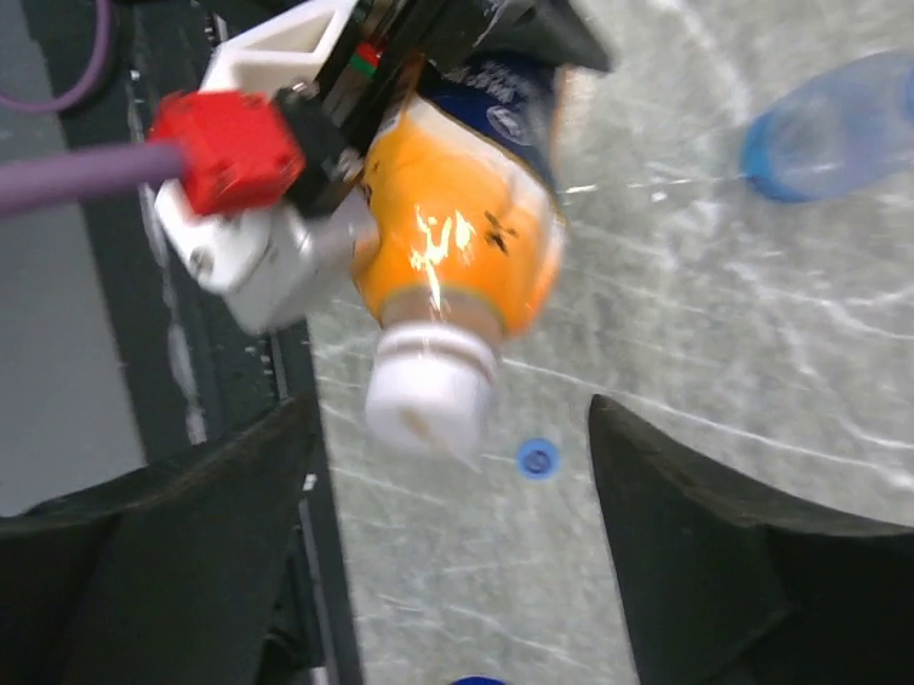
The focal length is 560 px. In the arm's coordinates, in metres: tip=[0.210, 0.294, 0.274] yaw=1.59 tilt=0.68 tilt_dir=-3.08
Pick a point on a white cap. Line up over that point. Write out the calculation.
White cap: pixel (430, 398)
Where the gripper would land: (447, 408)
Offset right in the picture ≈ -0.002 m
Offset up in the picture ≈ 0.010 m
Picture right, in the arm's axes = (cos(yaw), sin(yaw)) = (cos(1.59), sin(1.59)) = (-0.019, 1.000)
Picture up, in the arm's axes = (-sin(yaw), cos(yaw)) = (-1.000, -0.019)
Move = offset right × picture right + offset up × picture up = -0.002 × (-0.019, 1.000) + 0.010 × (-1.000, -0.019) = (-0.010, -0.002) m
Goal = tip + move = (0.210, 0.294) + (-0.010, -0.002) = (0.200, 0.292) m
Distance to move = √((-0.010)² + (-0.002)²) = 0.010 m
Lined up before the move (within 0.02 m)? 0.010 < 0.02, so yes
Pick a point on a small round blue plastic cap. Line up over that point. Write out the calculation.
Small round blue plastic cap: pixel (537, 455)
Where the gripper would land: (447, 408)
Offset right in the picture ≈ 0.046 m
Offset up in the picture ≈ -0.123 m
Picture right, in the arm's axes = (cos(yaw), sin(yaw)) = (cos(1.59), sin(1.59)) = (-0.019, 1.000)
Picture up, in the arm's axes = (-sin(yaw), cos(yaw)) = (-1.000, -0.019)
Move = offset right × picture right + offset up × picture up = 0.046 × (-0.019, 1.000) + (-0.123) × (-1.000, -0.019) = (0.122, 0.048) m
Goal = tip + move = (0.210, 0.294) + (0.122, 0.048) = (0.332, 0.342) m
Distance to move = √(0.122² + 0.048²) = 0.131 m
Lined up before the move (within 0.02 m)? 0.131 ≥ 0.02, so no
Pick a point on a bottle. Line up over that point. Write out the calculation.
Bottle: pixel (839, 134)
Where the gripper would land: (447, 408)
Offset right in the picture ≈ 0.175 m
Offset up in the picture ≈ 0.091 m
Picture right, in the arm's axes = (cos(yaw), sin(yaw)) = (cos(1.59), sin(1.59)) = (-0.019, 1.000)
Picture up, in the arm's axes = (-sin(yaw), cos(yaw)) = (-1.000, -0.019)
Move = offset right × picture right + offset up × picture up = 0.175 × (-0.019, 1.000) + 0.091 × (-1.000, -0.019) = (-0.094, 0.173) m
Goal = tip + move = (0.210, 0.294) + (-0.094, 0.173) = (0.116, 0.467) m
Distance to move = √((-0.094)² + 0.173²) = 0.197 m
Lined up before the move (within 0.02 m)? 0.197 ≥ 0.02, so no
